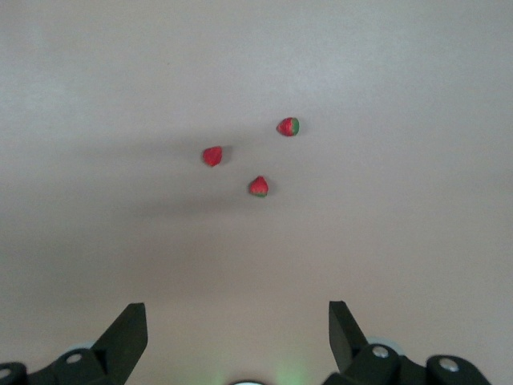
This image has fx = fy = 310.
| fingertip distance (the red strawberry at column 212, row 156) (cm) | 40.4 |
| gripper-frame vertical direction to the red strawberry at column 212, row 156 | up |
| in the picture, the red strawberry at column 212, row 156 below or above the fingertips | above |
